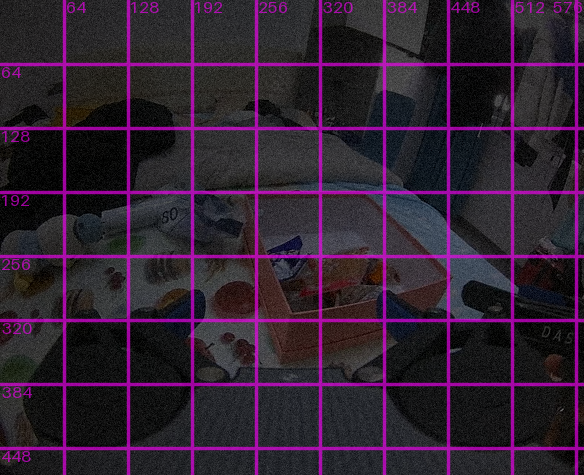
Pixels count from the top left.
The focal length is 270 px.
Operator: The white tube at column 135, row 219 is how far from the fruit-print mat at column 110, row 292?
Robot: 203 mm
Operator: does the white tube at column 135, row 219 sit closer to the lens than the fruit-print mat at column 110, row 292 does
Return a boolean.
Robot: false
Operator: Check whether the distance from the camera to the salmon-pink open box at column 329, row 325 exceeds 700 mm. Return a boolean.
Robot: false
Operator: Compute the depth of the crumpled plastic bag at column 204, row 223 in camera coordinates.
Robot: 520 mm
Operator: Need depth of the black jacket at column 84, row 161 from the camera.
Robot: 574 mm
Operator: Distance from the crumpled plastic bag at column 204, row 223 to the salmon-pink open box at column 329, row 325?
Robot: 311 mm
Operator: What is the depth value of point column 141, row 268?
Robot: 499 mm
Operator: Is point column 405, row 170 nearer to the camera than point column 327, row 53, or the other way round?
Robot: point column 327, row 53
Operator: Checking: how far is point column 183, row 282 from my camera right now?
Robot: 492 mm
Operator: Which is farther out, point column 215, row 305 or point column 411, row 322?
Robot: point column 215, row 305
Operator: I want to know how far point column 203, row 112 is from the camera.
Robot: 1789 mm
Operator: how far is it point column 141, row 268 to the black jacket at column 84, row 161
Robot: 378 mm
